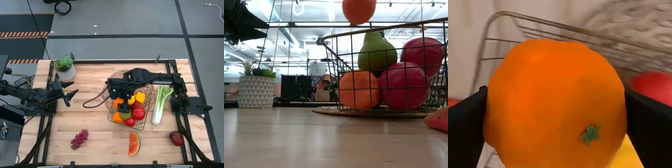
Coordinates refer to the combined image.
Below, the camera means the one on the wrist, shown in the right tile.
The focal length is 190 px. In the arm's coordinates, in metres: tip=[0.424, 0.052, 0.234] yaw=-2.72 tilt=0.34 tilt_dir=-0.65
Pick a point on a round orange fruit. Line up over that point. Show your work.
Round orange fruit: pixel (555, 101)
Spot straight below the gripper: (558, 93)
Offset right in the image ≈ 0.001 m
Offset up in the image ≈ 0.005 m (measured in the arm's xy plane; from this camera angle, the point appears below the landing spot)
Image right, in the arm's axes = (cos(yaw), sin(yaw)) = (cos(-2.72), sin(-2.72)) = (-0.912, -0.409)
Image up, in the arm's axes = (-sin(yaw), cos(yaw)) = (0.409, -0.912)
Move = offset right × image right + offset up × image up = 0.001 × (-0.912, -0.409) + 0.005 × (0.409, -0.912) = (0.001, -0.005) m
New position = tip + move = (0.424, 0.052) + (0.001, -0.005) = (0.425, 0.047) m
Distance to move = √(0.001² + (-0.005)²) = 0.005 m
Lined up before the move (within 0.02 m)? 0.005 < 0.02, so yes
